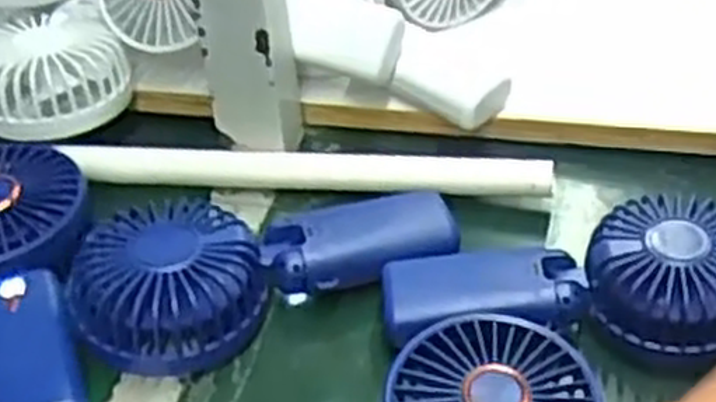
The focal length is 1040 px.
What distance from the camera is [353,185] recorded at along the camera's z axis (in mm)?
578

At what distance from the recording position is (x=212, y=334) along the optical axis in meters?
0.488

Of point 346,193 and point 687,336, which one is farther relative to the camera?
point 346,193

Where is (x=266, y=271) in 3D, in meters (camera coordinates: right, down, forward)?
(-0.043, 0.034, 0.511)

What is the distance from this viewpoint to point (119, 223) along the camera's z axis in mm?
510

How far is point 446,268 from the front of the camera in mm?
500

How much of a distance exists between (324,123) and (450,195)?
10.4cm

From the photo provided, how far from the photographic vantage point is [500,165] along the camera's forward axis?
0.557m

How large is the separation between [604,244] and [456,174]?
0.342 feet

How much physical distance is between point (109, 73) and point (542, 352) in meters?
0.312

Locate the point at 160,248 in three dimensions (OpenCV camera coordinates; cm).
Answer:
(-9.0, 2.2, 49.5)

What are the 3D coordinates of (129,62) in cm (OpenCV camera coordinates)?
(-13.5, -8.3, 63.3)

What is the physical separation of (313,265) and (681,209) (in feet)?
0.599

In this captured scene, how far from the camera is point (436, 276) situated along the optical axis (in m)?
0.498

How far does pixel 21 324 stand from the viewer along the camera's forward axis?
50.9 centimetres

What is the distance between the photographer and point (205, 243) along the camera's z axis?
0.498 metres

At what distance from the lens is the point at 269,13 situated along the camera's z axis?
21.49 inches

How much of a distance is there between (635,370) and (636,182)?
151mm

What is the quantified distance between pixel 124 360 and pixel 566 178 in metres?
0.266

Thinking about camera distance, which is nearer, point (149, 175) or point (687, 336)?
point (687, 336)

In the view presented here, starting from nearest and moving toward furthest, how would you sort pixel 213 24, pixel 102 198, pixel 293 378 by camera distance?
pixel 293 378 → pixel 213 24 → pixel 102 198

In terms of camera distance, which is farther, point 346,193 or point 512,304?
point 346,193

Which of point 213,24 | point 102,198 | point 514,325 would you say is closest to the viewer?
point 514,325
